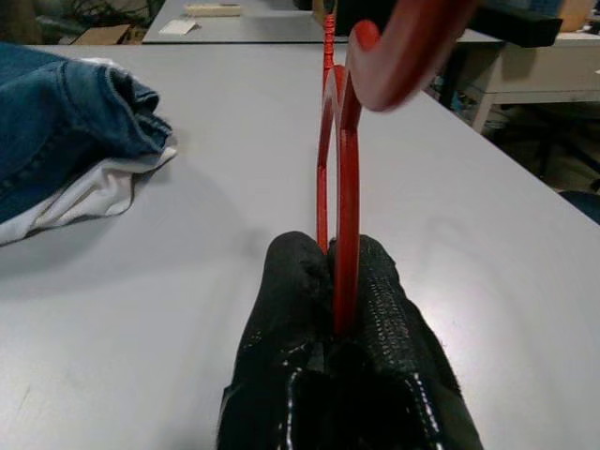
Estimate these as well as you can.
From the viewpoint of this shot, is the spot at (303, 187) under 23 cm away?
no
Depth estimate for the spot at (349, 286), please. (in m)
0.064 m
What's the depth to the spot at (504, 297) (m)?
0.220 m
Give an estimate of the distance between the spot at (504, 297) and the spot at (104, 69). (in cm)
27.7 cm
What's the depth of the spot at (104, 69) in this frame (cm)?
23.6 cm
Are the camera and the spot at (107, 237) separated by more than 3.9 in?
yes
